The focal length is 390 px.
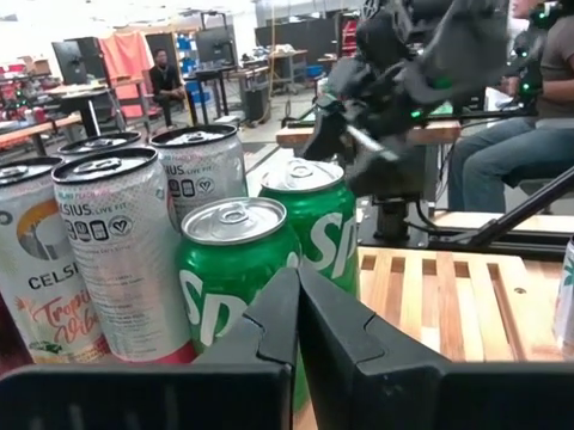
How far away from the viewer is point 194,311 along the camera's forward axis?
0.634 ft

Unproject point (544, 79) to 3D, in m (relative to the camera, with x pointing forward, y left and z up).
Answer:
(1.566, -1.002, 0.529)

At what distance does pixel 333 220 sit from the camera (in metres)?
0.228

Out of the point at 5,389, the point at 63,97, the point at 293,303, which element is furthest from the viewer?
the point at 63,97

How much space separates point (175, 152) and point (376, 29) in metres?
0.329

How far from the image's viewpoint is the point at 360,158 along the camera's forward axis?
0.397 m

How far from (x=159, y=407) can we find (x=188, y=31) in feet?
18.657

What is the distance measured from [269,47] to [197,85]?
1.121 m

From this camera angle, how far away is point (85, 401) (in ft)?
0.112

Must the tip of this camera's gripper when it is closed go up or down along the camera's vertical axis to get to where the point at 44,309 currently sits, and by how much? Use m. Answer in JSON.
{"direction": "down", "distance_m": 0.033}

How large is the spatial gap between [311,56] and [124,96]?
2.495 metres

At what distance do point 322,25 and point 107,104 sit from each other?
9.451 feet

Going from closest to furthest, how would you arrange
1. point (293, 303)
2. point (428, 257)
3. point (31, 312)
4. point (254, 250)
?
point (293, 303), point (254, 250), point (31, 312), point (428, 257)

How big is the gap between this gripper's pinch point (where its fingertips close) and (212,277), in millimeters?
78

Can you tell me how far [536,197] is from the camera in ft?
2.068

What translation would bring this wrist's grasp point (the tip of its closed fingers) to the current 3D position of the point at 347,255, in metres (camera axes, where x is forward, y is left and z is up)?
(0.134, -0.034, -0.005)

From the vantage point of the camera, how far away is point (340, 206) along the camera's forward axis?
232 mm

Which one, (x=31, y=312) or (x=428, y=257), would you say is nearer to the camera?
(x=31, y=312)

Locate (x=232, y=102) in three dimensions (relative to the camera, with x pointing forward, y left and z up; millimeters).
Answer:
(5362, 762, 1569)

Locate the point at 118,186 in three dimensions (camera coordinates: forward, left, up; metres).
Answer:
(0.174, 0.078, 0.013)

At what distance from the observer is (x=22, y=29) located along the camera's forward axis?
407.7 cm

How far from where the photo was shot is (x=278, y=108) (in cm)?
559.0

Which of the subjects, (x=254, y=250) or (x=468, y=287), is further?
(x=468, y=287)

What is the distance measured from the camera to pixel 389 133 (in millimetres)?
411

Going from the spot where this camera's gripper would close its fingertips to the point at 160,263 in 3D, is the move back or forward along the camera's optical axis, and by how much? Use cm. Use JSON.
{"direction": "forward", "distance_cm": 8.7}

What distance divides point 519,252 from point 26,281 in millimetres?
708
